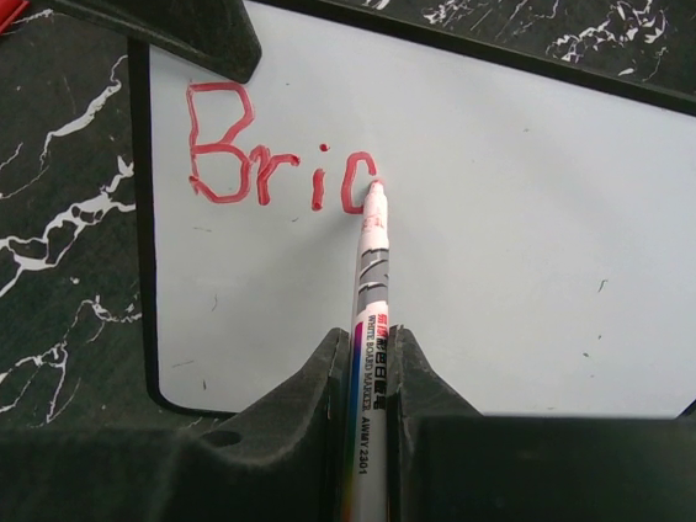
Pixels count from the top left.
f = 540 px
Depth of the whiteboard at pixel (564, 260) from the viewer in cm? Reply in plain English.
The camera is 21.5 cm from the whiteboard at pixel (564, 260).
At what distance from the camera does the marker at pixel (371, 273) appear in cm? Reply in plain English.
That's 15.4 cm.
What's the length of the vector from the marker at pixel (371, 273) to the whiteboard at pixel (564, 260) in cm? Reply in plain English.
10.3 cm or so.
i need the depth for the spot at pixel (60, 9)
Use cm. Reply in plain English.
That's 13.8 cm.
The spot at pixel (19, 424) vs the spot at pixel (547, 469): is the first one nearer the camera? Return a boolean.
false
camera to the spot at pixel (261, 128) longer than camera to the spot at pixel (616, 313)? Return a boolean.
false
